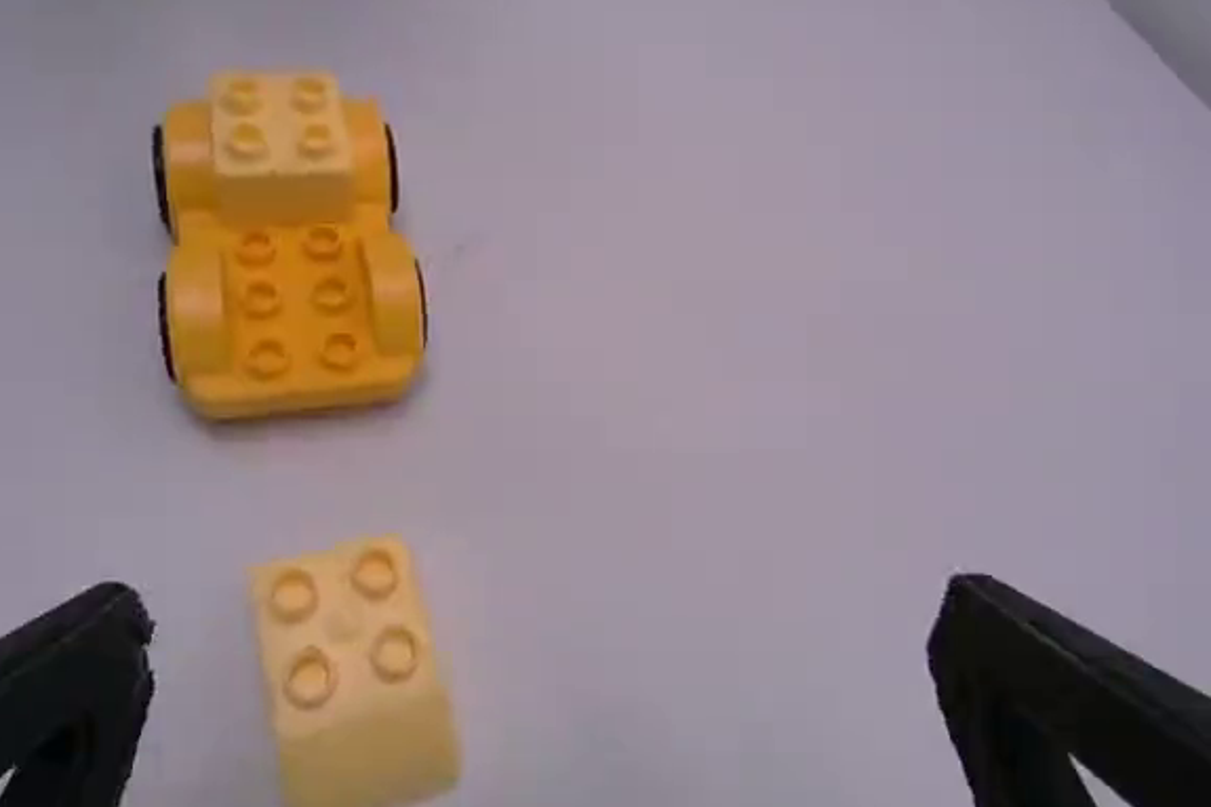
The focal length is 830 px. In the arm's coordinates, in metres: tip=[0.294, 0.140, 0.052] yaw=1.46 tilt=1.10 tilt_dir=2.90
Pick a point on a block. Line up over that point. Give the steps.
Block: pixel (361, 713)
Going straight down, the gripper lands at: (451, 747)
Offset right in the image ≈ -0.018 m
Offset up in the image ≈ 0.004 m
Image right, in the arm's axes = (cos(yaw), sin(yaw)) = (cos(1.46), sin(1.46)) = (0.111, 0.994)
Image up, in the arm's axes = (-sin(yaw), cos(yaw)) = (-0.994, 0.111)
Move = offset right * image right + offset up * image up = -0.018 * (0.111, 0.994) + 0.004 * (-0.994, 0.111) = (-0.006, -0.017) m
Target = tip + move = (0.294, 0.140) + (-0.006, -0.017) = (0.288, 0.123) m
Distance to move = sqrt((-0.006)^2 + (-0.017)^2) = 0.018 m
Lined up to begin with (within 0.02 m)? 0.018 < 0.02, so yes
